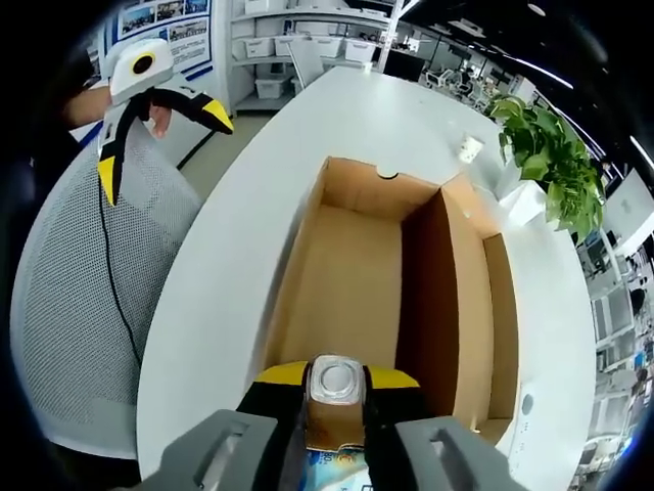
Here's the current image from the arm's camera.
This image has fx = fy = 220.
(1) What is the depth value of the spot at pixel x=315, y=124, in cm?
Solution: 44.3 centimeters
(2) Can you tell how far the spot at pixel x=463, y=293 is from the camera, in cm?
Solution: 18.6 centimeters
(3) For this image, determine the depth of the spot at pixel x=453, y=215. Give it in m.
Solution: 0.236 meters
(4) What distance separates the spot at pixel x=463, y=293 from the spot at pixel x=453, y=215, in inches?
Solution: 4.1 inches
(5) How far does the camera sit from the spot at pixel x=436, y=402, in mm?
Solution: 149 millimeters
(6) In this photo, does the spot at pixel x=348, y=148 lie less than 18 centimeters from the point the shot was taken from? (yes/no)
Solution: No
